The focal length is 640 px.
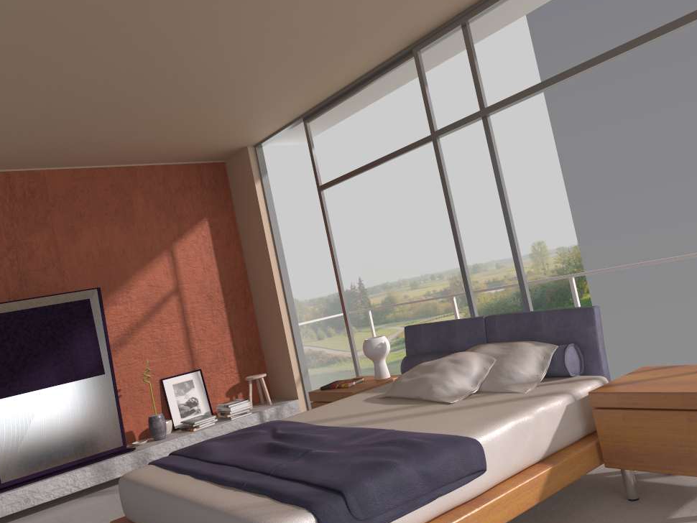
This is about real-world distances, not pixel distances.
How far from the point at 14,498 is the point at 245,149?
4090 mm

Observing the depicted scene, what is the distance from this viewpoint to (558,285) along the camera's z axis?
23.7m

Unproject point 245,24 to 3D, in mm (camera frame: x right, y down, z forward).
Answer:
(-673, -1547, 4155)

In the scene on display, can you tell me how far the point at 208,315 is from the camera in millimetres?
7195

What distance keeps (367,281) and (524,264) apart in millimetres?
5907

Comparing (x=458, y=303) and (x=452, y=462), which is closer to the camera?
(x=452, y=462)

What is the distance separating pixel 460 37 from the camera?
5.20 m

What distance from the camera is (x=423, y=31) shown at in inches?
193

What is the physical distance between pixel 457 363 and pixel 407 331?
1.08 m

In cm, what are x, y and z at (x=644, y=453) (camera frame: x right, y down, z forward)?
(141, 92, 305)

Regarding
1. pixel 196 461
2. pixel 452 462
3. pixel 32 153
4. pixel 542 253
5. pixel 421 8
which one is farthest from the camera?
pixel 542 253

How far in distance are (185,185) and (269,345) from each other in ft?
6.82

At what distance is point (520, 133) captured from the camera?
2396cm

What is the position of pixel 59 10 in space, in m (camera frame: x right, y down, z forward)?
(-1.59, -1.39, 3.51)

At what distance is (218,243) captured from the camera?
24.3 feet

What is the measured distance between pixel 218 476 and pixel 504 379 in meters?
1.70

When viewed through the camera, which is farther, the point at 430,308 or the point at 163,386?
the point at 430,308

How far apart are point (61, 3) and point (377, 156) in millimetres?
21036

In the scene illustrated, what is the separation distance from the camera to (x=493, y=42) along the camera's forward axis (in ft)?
79.2

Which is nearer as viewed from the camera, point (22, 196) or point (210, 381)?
point (22, 196)

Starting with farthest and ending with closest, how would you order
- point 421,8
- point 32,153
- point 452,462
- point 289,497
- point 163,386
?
point 163,386, point 32,153, point 421,8, point 452,462, point 289,497

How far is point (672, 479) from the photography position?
336cm

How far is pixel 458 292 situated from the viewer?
23.8 m
